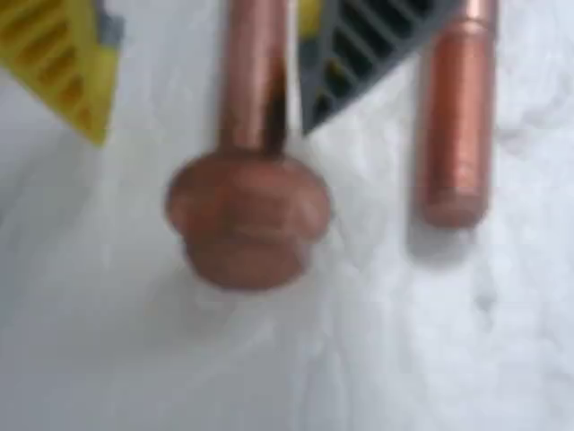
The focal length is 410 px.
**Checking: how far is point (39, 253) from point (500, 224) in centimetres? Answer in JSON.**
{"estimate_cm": 14.2}

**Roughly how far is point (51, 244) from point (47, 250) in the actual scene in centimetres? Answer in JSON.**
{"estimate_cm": 0.3}

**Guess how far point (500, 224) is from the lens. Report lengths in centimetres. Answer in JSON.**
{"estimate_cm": 12.6}

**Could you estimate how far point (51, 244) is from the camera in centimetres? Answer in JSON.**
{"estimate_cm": 12.4}

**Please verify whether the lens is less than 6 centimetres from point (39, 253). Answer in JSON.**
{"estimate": false}

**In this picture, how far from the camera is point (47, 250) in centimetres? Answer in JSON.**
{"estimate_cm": 12.5}

